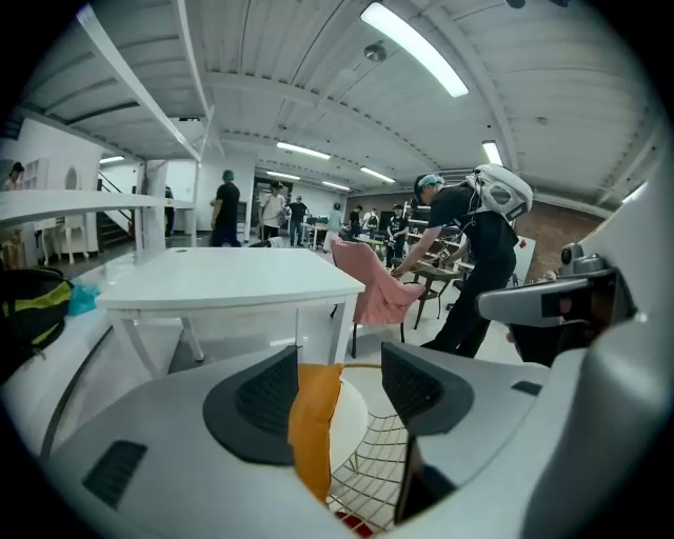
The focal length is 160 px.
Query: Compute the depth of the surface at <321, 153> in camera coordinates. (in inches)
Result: Depth: 121.4 inches.
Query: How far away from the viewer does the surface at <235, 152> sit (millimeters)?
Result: Looks like 3442 millimeters.
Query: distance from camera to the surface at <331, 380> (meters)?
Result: 0.378 meters from the camera.
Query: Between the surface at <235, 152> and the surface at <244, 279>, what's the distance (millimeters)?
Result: About 5253 millimeters apart.
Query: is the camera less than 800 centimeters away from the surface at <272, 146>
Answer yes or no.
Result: yes
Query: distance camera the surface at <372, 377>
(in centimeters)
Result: Roughly 96.0 centimeters from the viewpoint.
